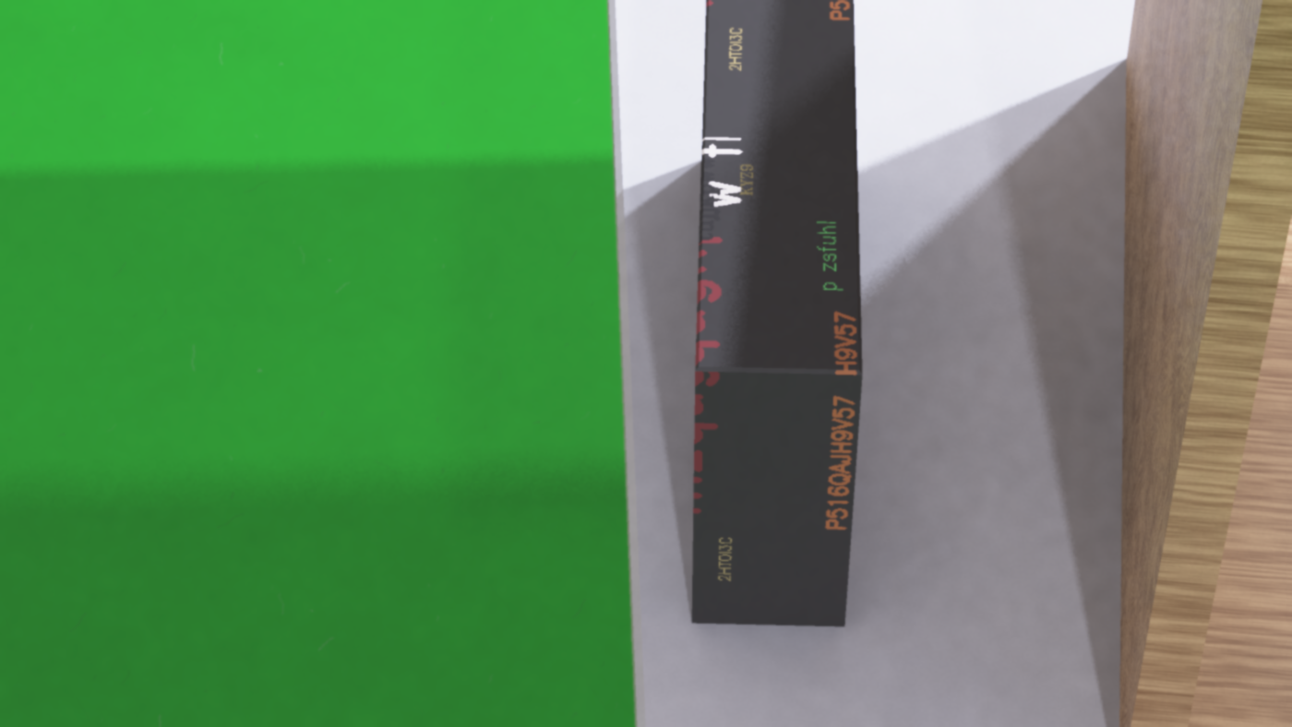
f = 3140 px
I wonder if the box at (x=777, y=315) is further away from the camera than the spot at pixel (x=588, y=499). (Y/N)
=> N
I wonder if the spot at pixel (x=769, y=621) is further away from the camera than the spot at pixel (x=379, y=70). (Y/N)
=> N
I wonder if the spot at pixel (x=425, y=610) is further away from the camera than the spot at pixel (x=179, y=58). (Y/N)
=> N
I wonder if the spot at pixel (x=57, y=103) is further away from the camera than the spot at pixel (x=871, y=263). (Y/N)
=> Y
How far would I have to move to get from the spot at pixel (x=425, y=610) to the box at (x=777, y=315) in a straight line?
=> Approximately 89 centimeters.
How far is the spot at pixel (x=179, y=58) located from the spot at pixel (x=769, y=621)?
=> Straight line: 118 centimeters.
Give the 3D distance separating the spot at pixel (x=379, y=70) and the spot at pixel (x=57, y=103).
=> My estimate is 19 centimeters.
